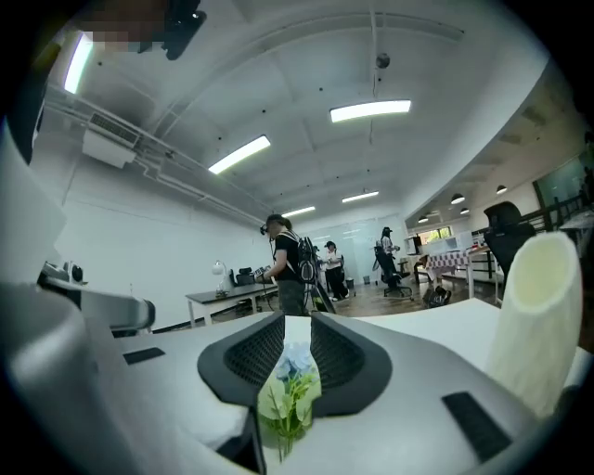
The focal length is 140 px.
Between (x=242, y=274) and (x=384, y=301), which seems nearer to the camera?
(x=384, y=301)

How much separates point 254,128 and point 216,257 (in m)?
3.224

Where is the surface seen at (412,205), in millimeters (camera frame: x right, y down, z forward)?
(3953, -1248, 3923)

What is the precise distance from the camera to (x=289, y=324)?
560 mm

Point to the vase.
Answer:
(534, 316)

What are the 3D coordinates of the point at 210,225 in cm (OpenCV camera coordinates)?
(-232.3, -43.1, 341.1)

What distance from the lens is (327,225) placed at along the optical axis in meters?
5.635

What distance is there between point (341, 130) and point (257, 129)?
6.030 feet

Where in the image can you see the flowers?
[290, 391]

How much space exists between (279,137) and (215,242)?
121.08 inches

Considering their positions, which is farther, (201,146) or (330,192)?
(330,192)

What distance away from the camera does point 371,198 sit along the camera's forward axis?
5095 millimetres

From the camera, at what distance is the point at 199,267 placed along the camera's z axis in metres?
2.944

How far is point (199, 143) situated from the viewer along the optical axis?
225.8cm

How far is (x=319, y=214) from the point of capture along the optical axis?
577.3cm

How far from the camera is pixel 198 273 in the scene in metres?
2.894

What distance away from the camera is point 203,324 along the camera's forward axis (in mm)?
2471

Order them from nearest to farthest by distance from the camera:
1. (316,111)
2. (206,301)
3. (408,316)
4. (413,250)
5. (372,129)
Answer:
(408,316), (206,301), (316,111), (372,129), (413,250)

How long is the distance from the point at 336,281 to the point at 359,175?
3.667m
